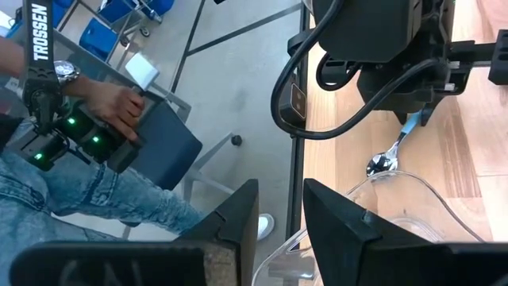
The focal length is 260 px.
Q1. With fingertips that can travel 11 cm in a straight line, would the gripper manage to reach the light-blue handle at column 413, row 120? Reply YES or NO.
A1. NO

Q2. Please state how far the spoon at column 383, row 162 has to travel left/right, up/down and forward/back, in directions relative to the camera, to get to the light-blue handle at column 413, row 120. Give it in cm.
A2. Right by 3.7 cm, up by 5.0 cm and forward by 0.1 cm

